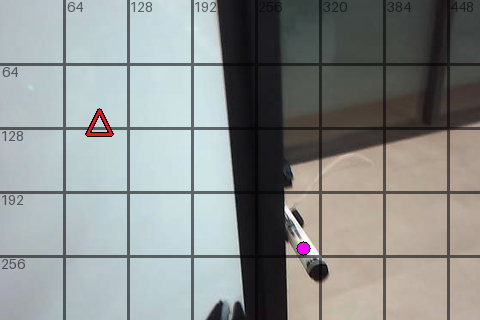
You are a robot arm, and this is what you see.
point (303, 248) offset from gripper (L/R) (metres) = 0.035 to the right
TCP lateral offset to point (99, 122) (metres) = 0.099 to the left
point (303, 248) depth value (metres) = 0.301
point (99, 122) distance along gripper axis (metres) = 0.157
